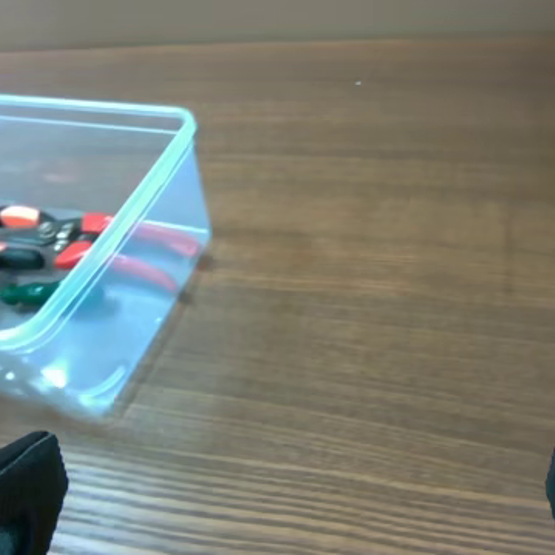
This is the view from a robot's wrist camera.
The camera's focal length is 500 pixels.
distance camera to the container seen at <73, 156> (m) ... 0.380
lateral move to align with the container seen at <73, 156> (m; count left as positive) ... 0.180
